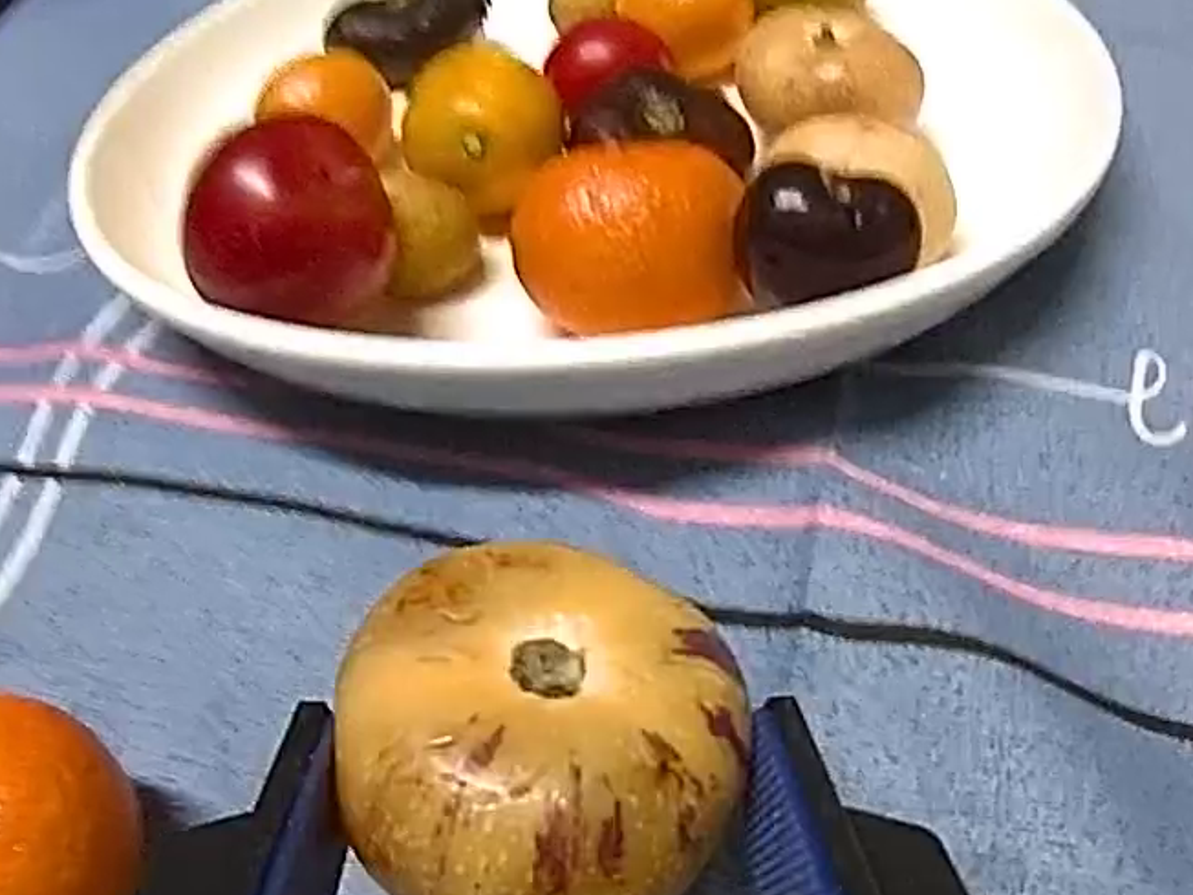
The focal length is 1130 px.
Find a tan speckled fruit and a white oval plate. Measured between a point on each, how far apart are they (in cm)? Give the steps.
Tan speckled fruit: at (544, 744), depth ≈ 10.5 cm
White oval plate: at (1047, 85), depth ≈ 24.4 cm
Gap in the image plane ≈ 16.7 cm
Depth gap = 24.4 - 10.5 = 13.9 cm
Straight-line distance = √(gap in the image plane² + depth gap²) = √(16.7² + 13.9²) = 21.7 cm
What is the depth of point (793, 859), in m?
0.099
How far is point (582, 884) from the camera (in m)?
0.101
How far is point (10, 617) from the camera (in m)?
0.199
